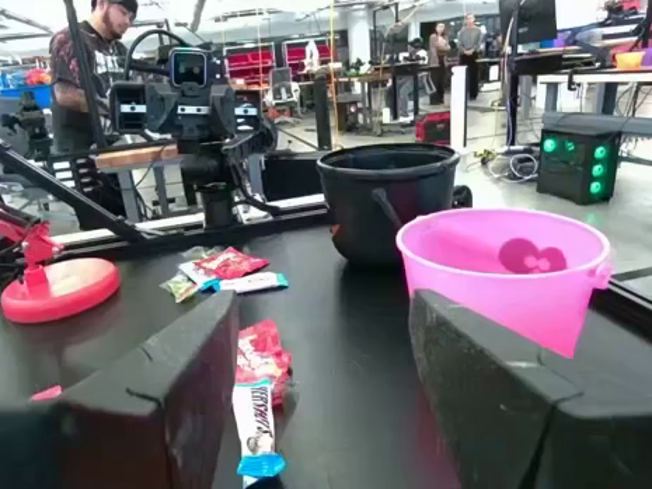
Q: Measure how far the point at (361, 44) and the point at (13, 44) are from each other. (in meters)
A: 3.287
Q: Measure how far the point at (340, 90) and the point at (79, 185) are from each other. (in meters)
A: 3.444
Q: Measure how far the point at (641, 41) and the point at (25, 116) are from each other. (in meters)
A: 3.758
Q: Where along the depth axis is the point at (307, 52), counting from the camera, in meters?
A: 4.551
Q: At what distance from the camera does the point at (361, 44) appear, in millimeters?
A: 4737
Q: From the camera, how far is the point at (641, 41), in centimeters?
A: 325.3
